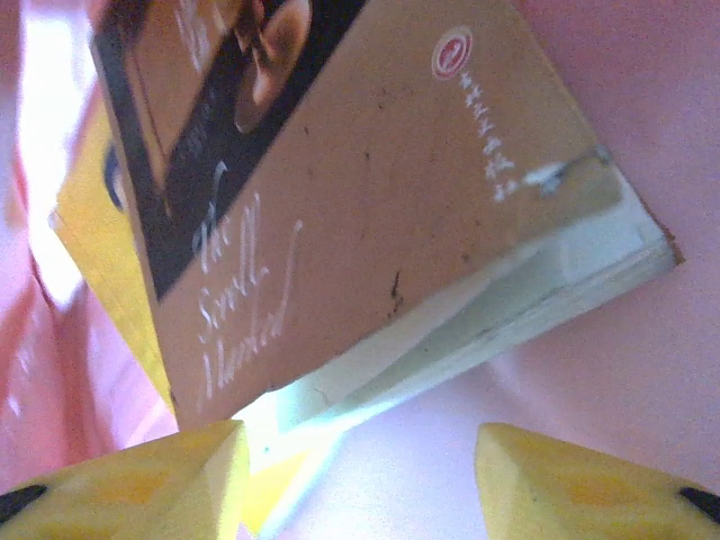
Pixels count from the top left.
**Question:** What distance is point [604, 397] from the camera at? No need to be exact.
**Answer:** 11 cm

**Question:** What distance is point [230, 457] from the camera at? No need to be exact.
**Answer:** 8 cm

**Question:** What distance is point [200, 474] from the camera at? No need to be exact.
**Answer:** 7 cm

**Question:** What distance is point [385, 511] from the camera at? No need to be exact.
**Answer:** 17 cm

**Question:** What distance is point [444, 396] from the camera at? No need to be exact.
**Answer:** 15 cm

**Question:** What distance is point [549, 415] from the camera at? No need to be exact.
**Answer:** 12 cm

